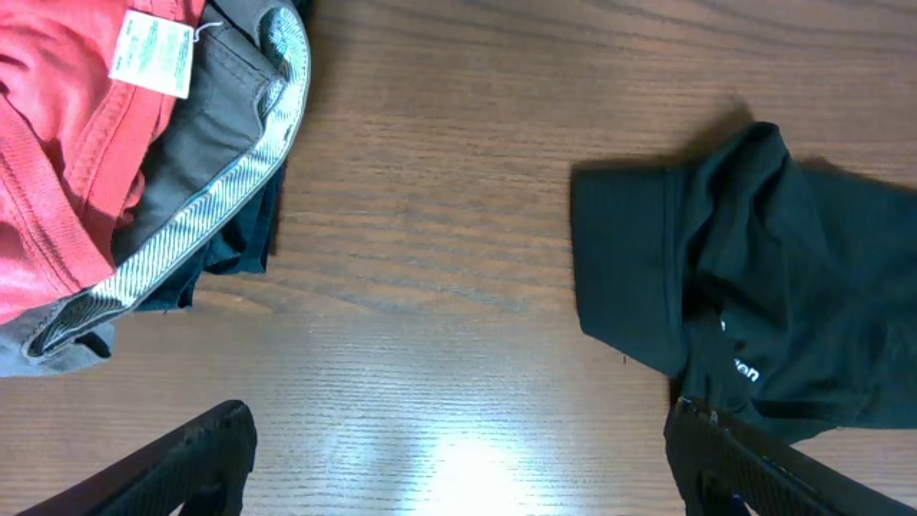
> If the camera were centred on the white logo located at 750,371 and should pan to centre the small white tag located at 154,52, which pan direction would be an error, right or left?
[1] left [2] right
[2] right
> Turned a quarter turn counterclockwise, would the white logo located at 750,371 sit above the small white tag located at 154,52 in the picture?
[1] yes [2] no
[1] yes
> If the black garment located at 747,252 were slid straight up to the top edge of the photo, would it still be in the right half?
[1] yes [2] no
[1] yes
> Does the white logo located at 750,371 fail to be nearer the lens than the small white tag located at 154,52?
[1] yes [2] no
[1] yes
